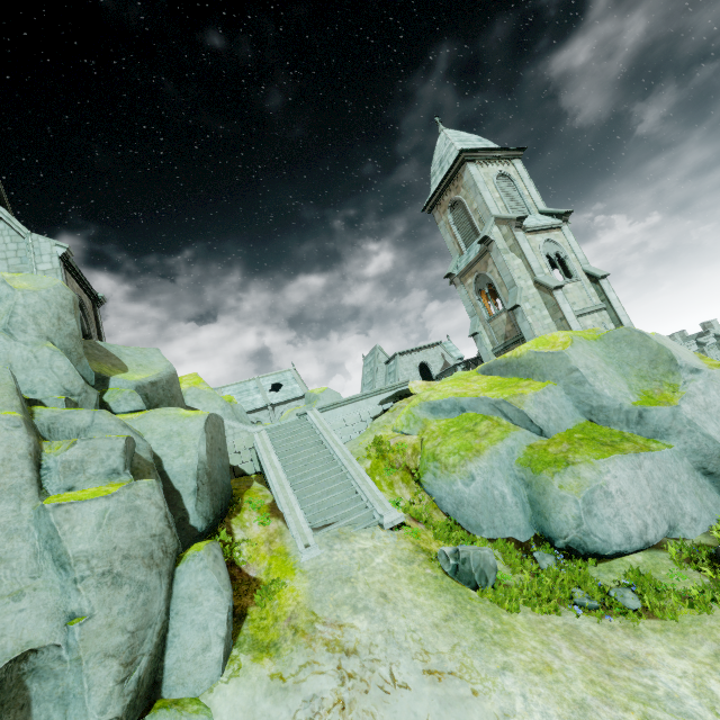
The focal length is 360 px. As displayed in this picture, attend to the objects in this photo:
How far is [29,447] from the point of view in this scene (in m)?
6.47

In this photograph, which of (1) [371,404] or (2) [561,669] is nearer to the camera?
(2) [561,669]

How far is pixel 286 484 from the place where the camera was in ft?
41.0

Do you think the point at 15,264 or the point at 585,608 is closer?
the point at 585,608

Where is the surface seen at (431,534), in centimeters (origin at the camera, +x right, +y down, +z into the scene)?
(218, 535, 1101)

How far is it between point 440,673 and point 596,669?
3.15 m

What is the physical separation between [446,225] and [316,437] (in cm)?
1989

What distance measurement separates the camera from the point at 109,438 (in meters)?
7.53

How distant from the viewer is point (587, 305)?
71.8ft

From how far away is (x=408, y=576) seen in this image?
908cm

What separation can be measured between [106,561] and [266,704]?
385 centimetres

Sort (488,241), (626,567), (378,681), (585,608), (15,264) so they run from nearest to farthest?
1. (378,681)
2. (585,608)
3. (626,567)
4. (15,264)
5. (488,241)

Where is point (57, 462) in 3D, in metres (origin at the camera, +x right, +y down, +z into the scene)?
(-5.57, 1.90, 6.64)

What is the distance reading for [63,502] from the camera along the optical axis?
6.05m

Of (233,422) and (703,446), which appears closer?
(703,446)

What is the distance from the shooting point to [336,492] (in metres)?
12.3

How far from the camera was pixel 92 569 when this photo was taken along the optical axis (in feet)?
19.5

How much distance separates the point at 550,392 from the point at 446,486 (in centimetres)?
561

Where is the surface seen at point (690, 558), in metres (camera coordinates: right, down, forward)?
(9.28, 5.58, 10.12)

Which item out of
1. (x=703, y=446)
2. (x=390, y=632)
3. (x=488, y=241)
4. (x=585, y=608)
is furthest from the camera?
(x=488, y=241)

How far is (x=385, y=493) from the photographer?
12.8 m

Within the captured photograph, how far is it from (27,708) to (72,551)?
1999mm

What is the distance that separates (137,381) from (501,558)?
12613 mm
